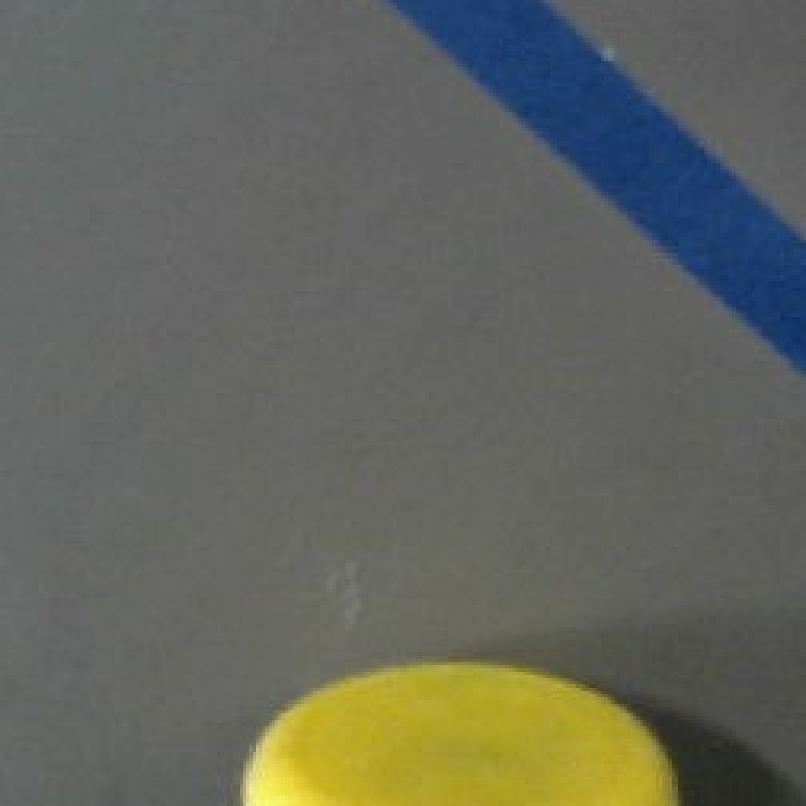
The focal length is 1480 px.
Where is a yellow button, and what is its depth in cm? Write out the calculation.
Pixel: (455, 801)
Endpoints: (244, 798), (676, 798)
Size in pixels = 676 − 244 = 432 px
Actual size ≈ 3.9 cm
Depth = focal length × actual size ÷ size in pixels = 1480 × 3.9 ÷ 432 = 13.4 cm
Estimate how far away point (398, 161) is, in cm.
14.7
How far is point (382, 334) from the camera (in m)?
0.150
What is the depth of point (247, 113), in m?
0.146
